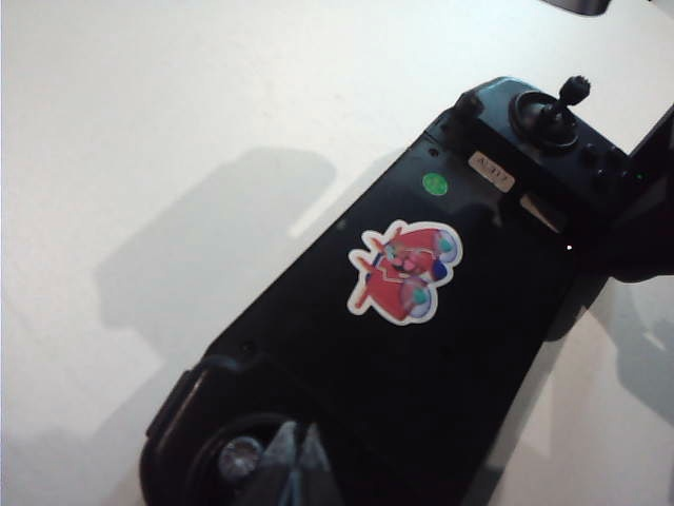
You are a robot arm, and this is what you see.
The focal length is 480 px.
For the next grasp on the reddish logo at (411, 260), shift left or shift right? right
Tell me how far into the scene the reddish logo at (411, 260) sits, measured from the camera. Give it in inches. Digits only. 6.4
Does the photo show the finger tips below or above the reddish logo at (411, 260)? below
